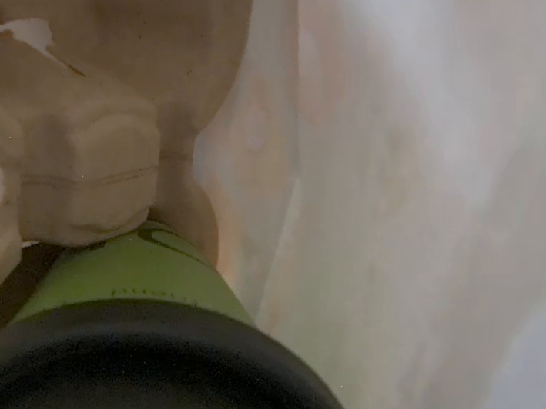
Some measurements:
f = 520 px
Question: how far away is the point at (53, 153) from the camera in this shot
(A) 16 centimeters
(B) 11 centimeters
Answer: B

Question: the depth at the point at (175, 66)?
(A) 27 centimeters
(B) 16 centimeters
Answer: B

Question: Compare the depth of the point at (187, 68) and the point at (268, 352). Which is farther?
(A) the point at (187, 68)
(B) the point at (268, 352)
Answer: A

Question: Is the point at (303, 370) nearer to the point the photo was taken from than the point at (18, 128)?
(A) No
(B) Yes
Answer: B

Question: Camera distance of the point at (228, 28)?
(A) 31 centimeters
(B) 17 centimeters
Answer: B

